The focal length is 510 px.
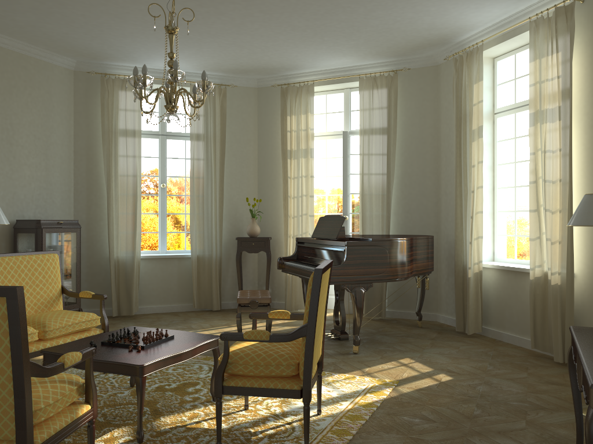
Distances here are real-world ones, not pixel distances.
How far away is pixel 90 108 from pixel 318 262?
4.07m

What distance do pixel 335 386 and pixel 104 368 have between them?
73.2 inches

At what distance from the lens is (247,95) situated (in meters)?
8.11

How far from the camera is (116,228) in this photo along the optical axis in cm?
729

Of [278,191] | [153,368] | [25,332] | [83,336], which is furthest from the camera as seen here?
[278,191]

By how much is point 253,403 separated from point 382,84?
4911mm

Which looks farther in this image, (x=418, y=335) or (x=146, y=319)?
(x=146, y=319)

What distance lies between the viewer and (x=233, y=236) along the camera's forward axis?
8030mm

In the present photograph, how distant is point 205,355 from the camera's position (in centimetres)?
516

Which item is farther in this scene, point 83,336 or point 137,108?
point 137,108

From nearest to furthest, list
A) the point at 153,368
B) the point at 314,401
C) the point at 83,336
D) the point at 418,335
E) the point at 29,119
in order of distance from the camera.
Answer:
the point at 153,368, the point at 314,401, the point at 83,336, the point at 418,335, the point at 29,119

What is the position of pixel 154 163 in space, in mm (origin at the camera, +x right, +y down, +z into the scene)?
(-2184, -898, 7922)

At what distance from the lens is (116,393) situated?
402 cm

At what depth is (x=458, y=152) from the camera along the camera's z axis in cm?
628

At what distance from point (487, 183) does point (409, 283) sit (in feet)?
5.72

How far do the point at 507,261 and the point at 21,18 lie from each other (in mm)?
6223

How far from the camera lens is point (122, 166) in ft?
24.0

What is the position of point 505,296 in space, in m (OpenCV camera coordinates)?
(2.36, 0.84, 5.81)

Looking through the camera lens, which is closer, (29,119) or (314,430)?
(314,430)

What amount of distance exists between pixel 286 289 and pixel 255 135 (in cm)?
249

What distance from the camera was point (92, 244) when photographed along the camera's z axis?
24.0 feet

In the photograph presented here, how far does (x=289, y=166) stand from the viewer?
25.4 feet

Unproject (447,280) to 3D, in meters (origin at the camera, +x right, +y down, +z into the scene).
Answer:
(2.00, 0.78, 6.80)
